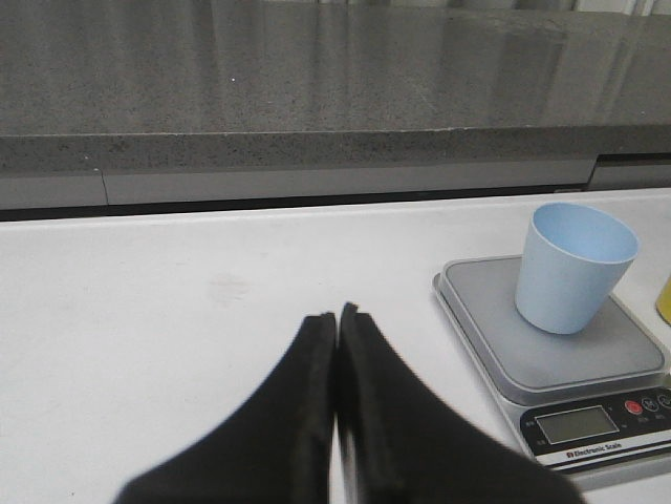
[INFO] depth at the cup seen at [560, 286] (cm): 37
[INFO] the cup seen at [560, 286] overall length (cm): 10
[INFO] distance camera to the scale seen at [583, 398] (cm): 38
